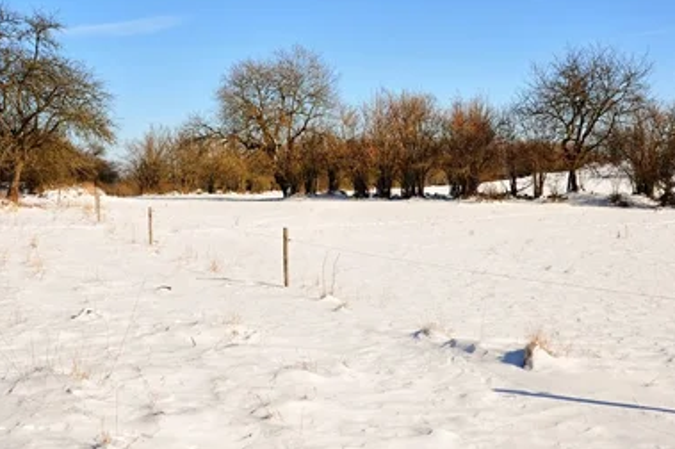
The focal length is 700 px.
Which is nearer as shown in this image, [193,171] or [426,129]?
[426,129]

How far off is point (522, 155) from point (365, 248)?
82.4 ft

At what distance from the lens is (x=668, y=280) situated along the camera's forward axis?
15.0 meters

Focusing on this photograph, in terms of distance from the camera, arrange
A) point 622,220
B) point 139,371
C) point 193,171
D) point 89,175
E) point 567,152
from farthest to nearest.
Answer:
point 193,171
point 567,152
point 89,175
point 622,220
point 139,371

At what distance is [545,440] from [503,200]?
3726cm

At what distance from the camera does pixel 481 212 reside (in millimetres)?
34814

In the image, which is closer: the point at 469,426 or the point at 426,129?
the point at 469,426

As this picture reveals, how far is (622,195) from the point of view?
40281 mm

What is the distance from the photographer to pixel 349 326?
32.0 ft

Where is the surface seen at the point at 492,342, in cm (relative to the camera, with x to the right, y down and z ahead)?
(191, 146, 869)

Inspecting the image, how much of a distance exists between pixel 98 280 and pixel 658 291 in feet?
34.9

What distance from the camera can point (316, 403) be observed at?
635cm

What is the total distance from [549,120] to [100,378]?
40.6 m

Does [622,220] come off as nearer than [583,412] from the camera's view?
No

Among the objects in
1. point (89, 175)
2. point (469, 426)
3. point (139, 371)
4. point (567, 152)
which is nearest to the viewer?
point (469, 426)

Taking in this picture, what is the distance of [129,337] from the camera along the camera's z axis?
28.1 ft

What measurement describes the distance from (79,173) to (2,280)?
27.5 metres

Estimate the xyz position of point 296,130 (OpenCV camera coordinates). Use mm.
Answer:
(-2844, -6427, 47804)

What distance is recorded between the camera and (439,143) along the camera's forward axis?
45012 mm

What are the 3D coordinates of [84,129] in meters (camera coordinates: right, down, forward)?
(-12.14, -4.57, 32.83)

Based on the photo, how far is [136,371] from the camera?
23.4ft

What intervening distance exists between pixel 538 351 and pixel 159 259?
10.7 meters

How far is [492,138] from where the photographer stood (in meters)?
43.6
